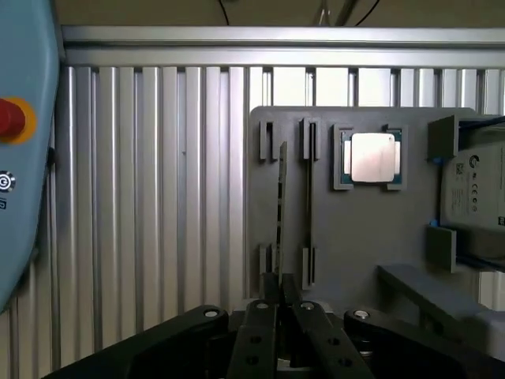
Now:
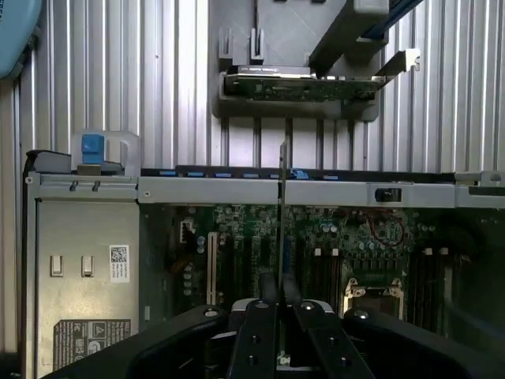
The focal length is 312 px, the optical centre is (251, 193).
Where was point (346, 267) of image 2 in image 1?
out of view
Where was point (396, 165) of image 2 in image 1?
out of view
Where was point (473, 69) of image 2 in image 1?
out of view
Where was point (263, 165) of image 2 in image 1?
out of view
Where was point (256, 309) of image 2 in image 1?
on the gripper
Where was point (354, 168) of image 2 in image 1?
out of view
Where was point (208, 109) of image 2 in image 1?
hidden
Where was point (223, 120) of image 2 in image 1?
hidden
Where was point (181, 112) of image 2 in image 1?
hidden
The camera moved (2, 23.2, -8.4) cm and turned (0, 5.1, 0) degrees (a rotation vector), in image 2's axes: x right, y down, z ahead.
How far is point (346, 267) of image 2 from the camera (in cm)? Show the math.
Match in image 1: out of view, so can't triangulate
Depth by eye ~ 37.5 cm
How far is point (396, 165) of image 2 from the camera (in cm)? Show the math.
Match in image 1: out of view, so can't triangulate
Depth by eye ~ 39.8 cm
